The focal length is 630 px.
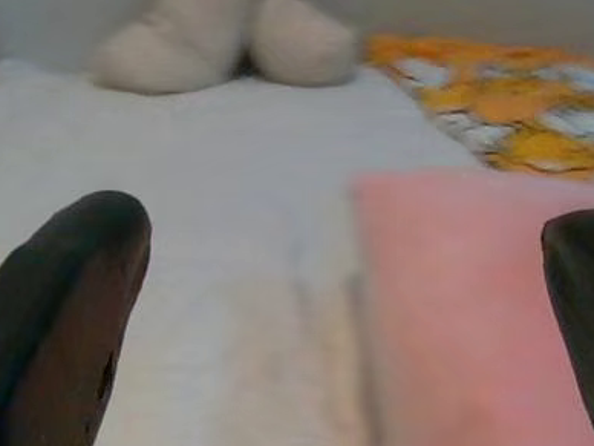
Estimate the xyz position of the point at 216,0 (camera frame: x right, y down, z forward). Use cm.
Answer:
(-13.2, -36.6, 101.3)

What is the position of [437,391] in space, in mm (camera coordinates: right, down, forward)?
(55, 65, 251)

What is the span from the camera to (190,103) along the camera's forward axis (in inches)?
37.55

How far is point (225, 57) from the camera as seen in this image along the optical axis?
3.455 ft

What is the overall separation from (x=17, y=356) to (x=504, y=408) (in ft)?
0.65

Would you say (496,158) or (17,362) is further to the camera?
(496,158)

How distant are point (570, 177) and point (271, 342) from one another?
444 mm

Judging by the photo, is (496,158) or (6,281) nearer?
(6,281)

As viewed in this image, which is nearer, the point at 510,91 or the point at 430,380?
the point at 430,380

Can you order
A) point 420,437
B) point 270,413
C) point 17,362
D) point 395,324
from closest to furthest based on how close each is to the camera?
point 17,362, point 420,437, point 395,324, point 270,413

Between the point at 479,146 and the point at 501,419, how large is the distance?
2.076 ft

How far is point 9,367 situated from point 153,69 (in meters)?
0.98

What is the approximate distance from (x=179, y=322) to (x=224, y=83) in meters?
0.67

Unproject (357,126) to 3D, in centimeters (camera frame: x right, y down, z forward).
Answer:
(8.6, -13.6, 87.9)

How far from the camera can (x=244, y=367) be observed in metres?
0.43

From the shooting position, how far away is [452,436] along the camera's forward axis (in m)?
0.23

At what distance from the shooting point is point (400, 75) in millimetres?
1116

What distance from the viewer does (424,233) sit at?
1.122ft

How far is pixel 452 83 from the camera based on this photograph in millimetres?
1050

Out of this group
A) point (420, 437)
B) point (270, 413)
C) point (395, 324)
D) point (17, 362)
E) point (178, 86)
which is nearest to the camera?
point (17, 362)

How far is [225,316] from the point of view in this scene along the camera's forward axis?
1.582 feet

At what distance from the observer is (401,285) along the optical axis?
0.32 meters

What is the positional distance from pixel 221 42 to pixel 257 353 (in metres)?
0.72
